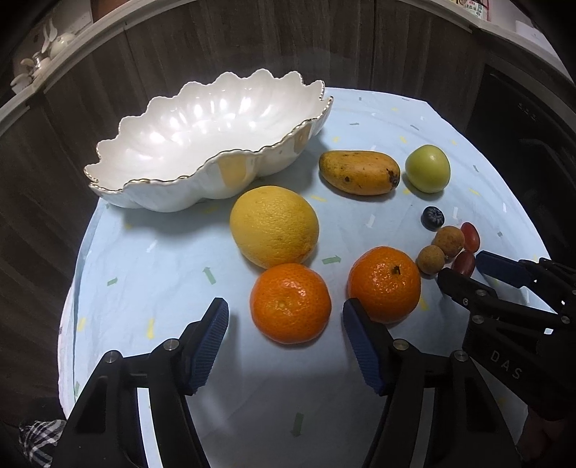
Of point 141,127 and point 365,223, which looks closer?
point 365,223

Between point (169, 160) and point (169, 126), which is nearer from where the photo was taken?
point (169, 160)

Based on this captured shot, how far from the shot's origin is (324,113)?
0.538 feet

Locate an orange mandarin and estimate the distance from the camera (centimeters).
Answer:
(289, 302), 10.5 centimeters

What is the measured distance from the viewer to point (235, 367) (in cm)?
11.8

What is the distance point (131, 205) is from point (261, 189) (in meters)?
0.12

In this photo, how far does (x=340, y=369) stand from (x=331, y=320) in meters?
0.03

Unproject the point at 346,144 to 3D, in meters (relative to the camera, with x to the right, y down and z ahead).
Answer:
(0.072, -0.118, 0.235)

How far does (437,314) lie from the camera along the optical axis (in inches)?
4.84

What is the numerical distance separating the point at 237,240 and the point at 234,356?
73 mm

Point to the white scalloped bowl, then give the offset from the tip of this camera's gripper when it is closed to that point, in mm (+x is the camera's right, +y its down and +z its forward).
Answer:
(172,194), offset (-77, -69, 5)

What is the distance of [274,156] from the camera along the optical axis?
0.15m

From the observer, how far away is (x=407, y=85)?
1.431 ft

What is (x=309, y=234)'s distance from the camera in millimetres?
130

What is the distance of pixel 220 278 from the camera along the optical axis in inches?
6.01

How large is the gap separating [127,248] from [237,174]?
133mm

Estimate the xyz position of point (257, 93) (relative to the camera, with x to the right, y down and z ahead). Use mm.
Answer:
(-41, -225, 271)

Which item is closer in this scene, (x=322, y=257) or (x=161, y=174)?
(x=322, y=257)

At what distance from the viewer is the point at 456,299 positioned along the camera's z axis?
0.11m
